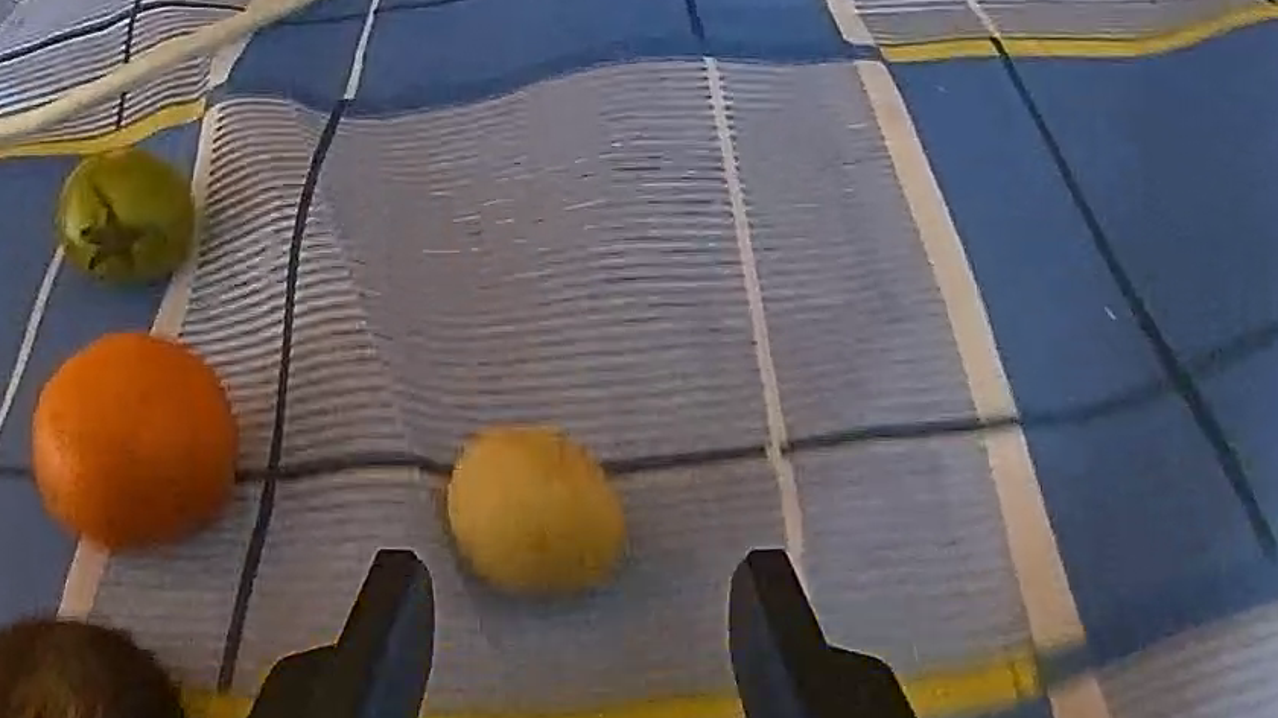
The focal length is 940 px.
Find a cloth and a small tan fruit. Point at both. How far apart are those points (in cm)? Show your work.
Cloth: at (1211, 323), depth ≈ 15.2 cm
Small tan fruit: at (536, 522), depth ≈ 13.5 cm
Offset in the image plane ≈ 13.3 cm
Depth offset = 15.2 - 13.5 = 1.7 cm
Distance = sqrt(offset in the image plane^2 + depth offset^2) = sqrt(13.3^2 + 1.7^2) = 13.4 cm
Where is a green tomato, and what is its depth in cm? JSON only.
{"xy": [122, 206], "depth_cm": 19.0}
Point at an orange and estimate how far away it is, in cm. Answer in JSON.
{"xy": [130, 419], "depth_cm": 14.2}
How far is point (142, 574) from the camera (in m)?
0.156
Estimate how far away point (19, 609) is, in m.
0.154
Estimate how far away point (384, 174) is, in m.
0.213
